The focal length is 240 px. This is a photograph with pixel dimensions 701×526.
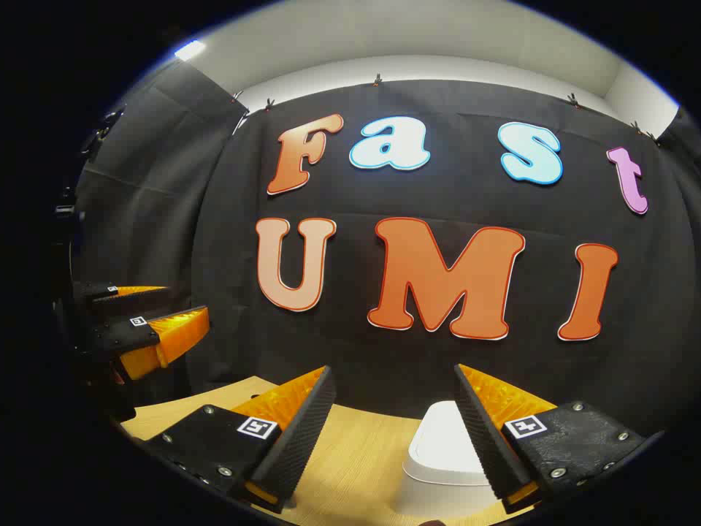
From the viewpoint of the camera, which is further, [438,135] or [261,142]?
[261,142]

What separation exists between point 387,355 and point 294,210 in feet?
1.722

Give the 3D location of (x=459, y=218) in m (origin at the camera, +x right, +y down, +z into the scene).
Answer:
(0.242, -0.116, 0.476)

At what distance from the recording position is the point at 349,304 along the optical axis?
593mm

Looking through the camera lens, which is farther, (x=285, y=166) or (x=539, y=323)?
(x=285, y=166)

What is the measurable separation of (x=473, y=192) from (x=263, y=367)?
3.124 feet

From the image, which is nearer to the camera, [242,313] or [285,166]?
[285,166]

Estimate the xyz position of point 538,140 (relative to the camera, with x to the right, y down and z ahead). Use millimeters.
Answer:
(474, -387, 384)

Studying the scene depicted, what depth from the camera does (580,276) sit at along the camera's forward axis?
34.8 centimetres

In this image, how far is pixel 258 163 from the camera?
2.529 feet

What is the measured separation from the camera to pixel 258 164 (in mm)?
773

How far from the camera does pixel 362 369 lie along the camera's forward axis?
59.7 centimetres

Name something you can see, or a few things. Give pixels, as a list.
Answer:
- white desktop bin [442,446]
- wooden table [361,467]

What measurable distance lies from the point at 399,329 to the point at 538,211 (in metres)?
0.469

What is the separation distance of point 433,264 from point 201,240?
76.0 cm

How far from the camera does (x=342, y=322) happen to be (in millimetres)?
608

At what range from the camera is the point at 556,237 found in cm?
37.9

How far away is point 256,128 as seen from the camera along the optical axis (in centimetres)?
76.4
